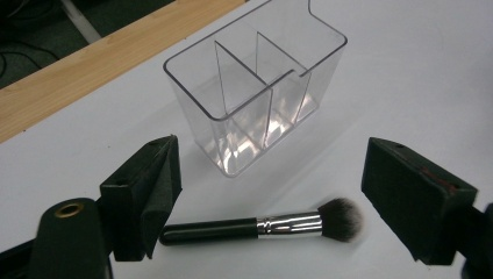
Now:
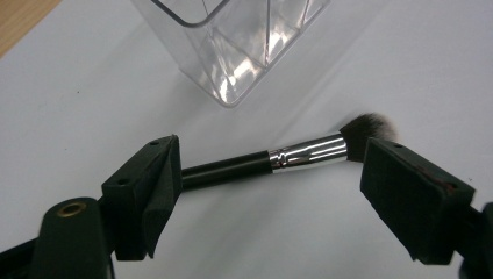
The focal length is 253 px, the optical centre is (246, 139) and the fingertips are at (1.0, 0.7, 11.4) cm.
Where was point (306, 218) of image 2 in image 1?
out of view
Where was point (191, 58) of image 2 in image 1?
[207, 133]
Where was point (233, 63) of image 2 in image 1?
[238, 138]
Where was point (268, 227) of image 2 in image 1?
out of view
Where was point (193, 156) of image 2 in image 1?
[193, 214]
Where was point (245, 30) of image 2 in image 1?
[251, 116]
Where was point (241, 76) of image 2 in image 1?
[243, 152]
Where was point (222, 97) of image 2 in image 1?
[225, 167]
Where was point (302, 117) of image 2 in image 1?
[289, 194]
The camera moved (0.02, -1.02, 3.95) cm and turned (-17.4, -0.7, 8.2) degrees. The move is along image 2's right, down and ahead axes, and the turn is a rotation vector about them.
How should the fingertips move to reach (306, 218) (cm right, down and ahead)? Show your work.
Match in image 1: out of view, so can't triangulate
Depth ≈ 17.4 cm
Right of the camera = (x − centre x) × depth / focal length = (306 − 246) × 17.4 / 253 = 4.1 cm
Down from the camera = (y − centre y) × depth / focal length = (218 − 139) × 17.4 / 253 = 5.4 cm
From the fingertips = (right, down, depth) − fingertips = (4.1, 5.4, 17.4) − (1.0, 0.7, 11.4) = (3.1, 4.7, 6.0) cm
Between the fingers? no
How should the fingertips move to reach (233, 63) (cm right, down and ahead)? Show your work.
Match in image 1: (238, 138)
Lens distortion: small
Without the rotation = (238, 138) rotated by (17.4, 0.7, -8.2) degrees = (235, 60)
Disparity in y = 60 − 63 = -3 px, too small to triangulate
Depth ≈ 13.7 cm
Right of the camera = (x − centre x) × depth / focal length = (233 − 246) × 13.7 / 253 = -0.7 cm
Down from the camera = (y − centre y) × depth / focal length = (63 − 139) × 13.7 / 253 = -4.1 cm
From the fingertips = (right, down, depth) − fingertips = (-0.7, -4.1, 13.7) − (1.0, 0.7, 11.4) = (-1.7, -4.8, 2.3) cm
Between the fingers? no
